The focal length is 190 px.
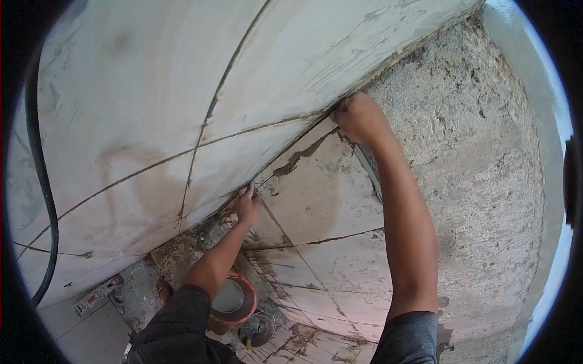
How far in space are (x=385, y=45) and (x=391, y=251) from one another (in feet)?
0.96

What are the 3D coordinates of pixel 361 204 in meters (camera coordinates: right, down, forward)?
(0.157, 0.050, 0.410)

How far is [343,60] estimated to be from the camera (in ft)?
0.53

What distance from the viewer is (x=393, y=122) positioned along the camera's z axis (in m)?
0.30

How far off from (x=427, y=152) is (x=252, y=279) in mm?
1185

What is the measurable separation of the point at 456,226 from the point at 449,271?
0.505 ft

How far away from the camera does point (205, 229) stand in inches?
39.30

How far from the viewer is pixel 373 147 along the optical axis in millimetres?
251

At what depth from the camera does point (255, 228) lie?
81.5 cm

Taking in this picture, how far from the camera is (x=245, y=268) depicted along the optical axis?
1.12m

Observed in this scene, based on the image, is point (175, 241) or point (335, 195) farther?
point (175, 241)

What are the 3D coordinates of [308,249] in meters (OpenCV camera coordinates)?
(0.051, 0.234, 0.634)

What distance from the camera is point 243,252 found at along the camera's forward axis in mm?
1092

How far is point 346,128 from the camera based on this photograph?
0.954ft

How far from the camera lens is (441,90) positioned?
21.6 cm

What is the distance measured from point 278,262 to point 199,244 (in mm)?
485

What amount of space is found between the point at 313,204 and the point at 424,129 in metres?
0.34

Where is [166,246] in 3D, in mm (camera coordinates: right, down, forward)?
(-707, 352, 817)

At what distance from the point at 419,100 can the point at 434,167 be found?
130 mm
